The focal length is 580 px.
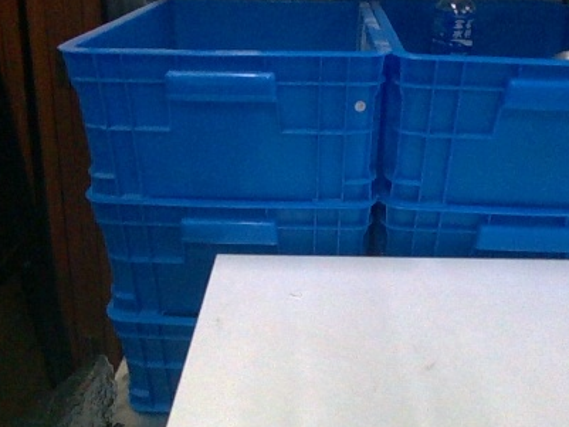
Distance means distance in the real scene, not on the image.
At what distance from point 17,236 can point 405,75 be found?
0.802m

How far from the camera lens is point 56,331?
46.38 inches

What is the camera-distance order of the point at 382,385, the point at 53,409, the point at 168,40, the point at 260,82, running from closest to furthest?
1. the point at 53,409
2. the point at 382,385
3. the point at 260,82
4. the point at 168,40

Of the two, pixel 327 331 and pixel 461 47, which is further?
pixel 461 47

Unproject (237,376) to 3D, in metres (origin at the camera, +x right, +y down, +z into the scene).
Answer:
(-0.038, 0.134, 0.465)

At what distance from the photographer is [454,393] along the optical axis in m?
0.442

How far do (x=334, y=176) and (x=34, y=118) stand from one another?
0.648 metres

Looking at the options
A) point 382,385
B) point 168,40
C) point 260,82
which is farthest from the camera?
point 168,40

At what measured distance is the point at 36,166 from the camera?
105.4 cm

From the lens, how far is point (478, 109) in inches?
22.18

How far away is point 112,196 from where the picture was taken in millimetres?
627

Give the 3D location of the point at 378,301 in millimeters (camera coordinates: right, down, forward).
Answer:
(91, 86, 553)

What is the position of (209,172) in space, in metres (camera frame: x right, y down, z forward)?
(-0.078, -0.043, 0.608)

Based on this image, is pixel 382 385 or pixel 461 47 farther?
pixel 461 47

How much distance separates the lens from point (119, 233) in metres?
0.652

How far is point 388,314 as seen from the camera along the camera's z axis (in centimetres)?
53.5

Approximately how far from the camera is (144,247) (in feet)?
2.159

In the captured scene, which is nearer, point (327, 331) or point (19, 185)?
point (327, 331)

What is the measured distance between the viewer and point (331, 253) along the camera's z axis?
2.107ft

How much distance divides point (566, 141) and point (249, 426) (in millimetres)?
416

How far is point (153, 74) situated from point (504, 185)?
0.372m

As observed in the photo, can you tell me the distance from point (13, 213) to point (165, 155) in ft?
1.876

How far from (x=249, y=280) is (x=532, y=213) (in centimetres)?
30.9
